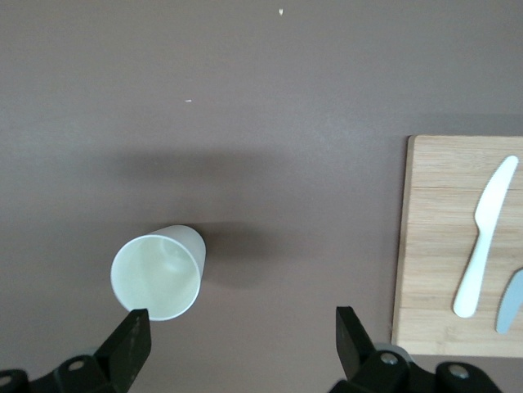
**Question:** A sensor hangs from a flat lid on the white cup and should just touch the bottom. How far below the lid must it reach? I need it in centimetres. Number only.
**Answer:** 7.6

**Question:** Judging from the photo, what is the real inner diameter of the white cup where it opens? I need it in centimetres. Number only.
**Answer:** 7.0

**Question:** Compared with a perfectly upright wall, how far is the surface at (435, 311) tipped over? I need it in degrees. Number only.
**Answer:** 89

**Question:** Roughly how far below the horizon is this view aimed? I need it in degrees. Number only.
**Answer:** 82

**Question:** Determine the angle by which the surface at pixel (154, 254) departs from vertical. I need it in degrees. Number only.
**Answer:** 9

